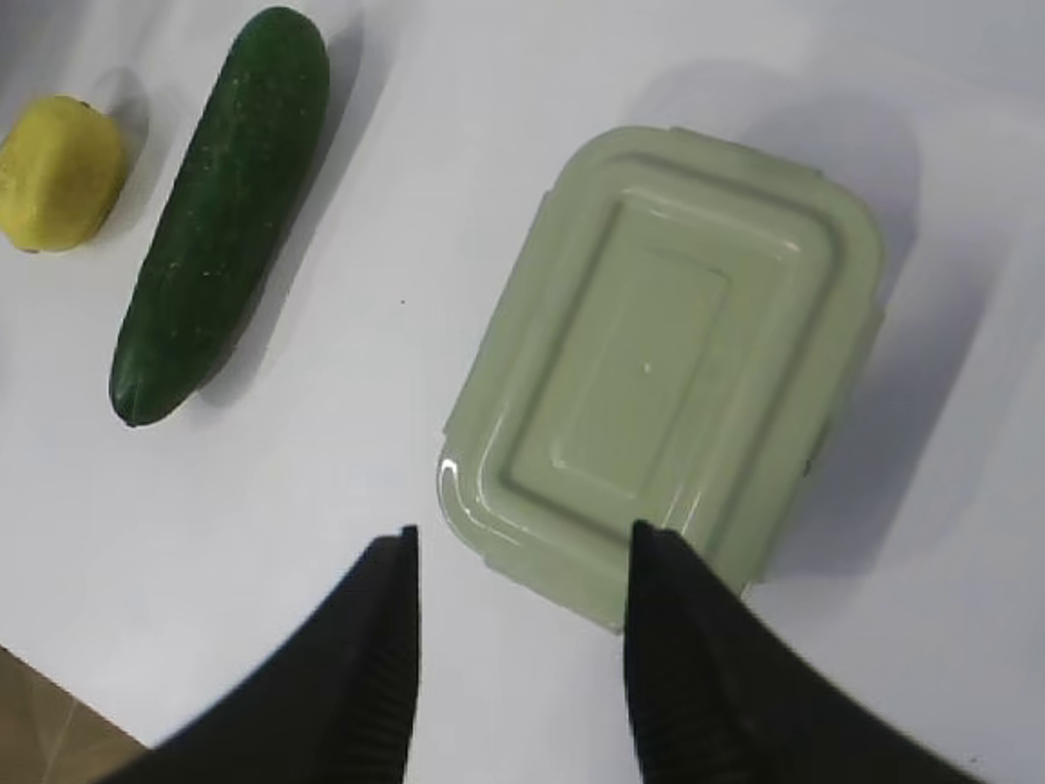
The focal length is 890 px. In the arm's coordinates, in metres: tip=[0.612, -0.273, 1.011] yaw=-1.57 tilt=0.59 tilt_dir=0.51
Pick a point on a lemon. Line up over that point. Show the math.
Lemon: at (57, 172)
Where the gripper would land: (683, 514)
Offset right in the picture ≈ -0.249 m
Offset up in the picture ≈ 0.140 m
Picture right, in the arm's axes = (cos(yaw), sin(yaw)) = (cos(-1.57), sin(-1.57)) = (0.001, -1.000)
Picture up, in the arm's axes = (-sin(yaw), cos(yaw)) = (1.000, 0.001)
Move = offset right × picture right + offset up × picture up = -0.249 × (0.001, -1.000) + 0.140 × (1.000, 0.001) = (0.140, 0.249) m
Target = tip + move = (0.612, -0.273) + (0.140, 0.249) = (0.752, -0.024) m
Distance to move = √(0.140² + 0.249²) = 0.286 m
Lined up before the move (within 0.02 m)? 0.286 ≥ 0.02, so no
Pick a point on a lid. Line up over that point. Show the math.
Lid: at (685, 325)
Where the gripper would land: (683, 514)
Offset right in the picture ≈ 0.009 m
Offset up in the picture ≈ 0.057 m
Picture right, in the arm's axes = (cos(yaw), sin(yaw)) = (cos(-1.57), sin(-1.57)) = (0.001, -1.000)
Picture up, in the arm's axes = (-sin(yaw), cos(yaw)) = (1.000, 0.001)
Move = offset right × picture right + offset up × picture up = 0.009 × (0.001, -1.000) + 0.057 × (1.000, 0.001) = (0.057, -0.009) m
Target = tip + move = (0.612, -0.273) + (0.057, -0.009) = (0.669, -0.282) m
Distance to move = √(0.057² + (-0.009)²) = 0.058 m
Lined up before the move (within 0.02 m)? 0.058 ≥ 0.02, so no
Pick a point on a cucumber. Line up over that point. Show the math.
Cucumber: at (234, 198)
Where the gripper would land: (683, 514)
Offset right in the picture ≈ -0.165 m
Offset up in the picture ≈ 0.121 m
Picture right, in the arm's axes = (cos(yaw), sin(yaw)) = (cos(-1.57), sin(-1.57)) = (0.001, -1.000)
Picture up, in the arm's axes = (-sin(yaw), cos(yaw)) = (1.000, 0.001)
Move = offset right × picture right + offset up × picture up = -0.165 × (0.001, -1.000) + 0.121 × (1.000, 0.001) = (0.121, 0.165) m
Target = tip + move = (0.612, -0.273) + (0.121, 0.165) = (0.733, -0.108) m
Distance to move = √(0.121² + 0.165²) = 0.205 m
Lined up before the move (within 0.02 m)? 0.205 ≥ 0.02, so no
